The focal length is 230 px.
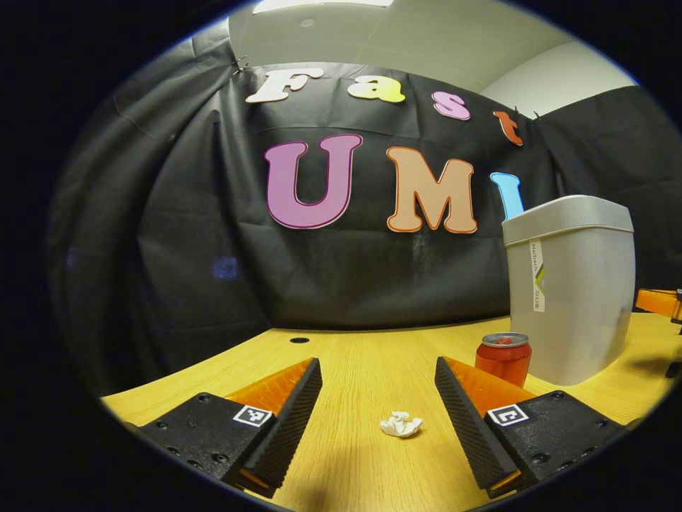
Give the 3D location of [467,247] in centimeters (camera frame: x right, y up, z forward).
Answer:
(38.1, 3.5, 60.9)

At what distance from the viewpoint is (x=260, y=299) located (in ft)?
2.115

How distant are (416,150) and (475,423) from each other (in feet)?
2.424

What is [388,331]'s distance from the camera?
60.3cm

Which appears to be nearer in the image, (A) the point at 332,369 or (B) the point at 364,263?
(A) the point at 332,369

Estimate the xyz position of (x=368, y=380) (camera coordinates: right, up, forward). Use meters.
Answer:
(0.036, -0.219, 0.304)

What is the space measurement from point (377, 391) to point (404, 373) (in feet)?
0.243

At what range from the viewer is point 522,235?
0.843 feet

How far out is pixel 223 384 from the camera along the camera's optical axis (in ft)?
0.853

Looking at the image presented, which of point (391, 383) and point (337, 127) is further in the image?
point (337, 127)

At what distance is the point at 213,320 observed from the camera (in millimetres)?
564

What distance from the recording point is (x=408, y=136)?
0.610 metres

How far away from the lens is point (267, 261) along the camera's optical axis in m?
0.617

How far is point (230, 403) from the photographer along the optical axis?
0.224ft

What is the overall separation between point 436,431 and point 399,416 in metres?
0.045

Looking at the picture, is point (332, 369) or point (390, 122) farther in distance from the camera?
point (390, 122)

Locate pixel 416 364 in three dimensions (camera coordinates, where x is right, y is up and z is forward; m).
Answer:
(0.130, -0.221, 0.347)

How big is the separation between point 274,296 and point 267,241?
0.582 feet

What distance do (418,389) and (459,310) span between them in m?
0.440

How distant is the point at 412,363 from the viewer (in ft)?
1.165

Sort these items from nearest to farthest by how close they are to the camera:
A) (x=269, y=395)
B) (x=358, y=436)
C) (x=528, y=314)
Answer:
(x=269, y=395) < (x=358, y=436) < (x=528, y=314)

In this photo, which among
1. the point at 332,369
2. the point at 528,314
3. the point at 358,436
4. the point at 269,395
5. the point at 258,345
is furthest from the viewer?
the point at 258,345

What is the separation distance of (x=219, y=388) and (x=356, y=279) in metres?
0.459
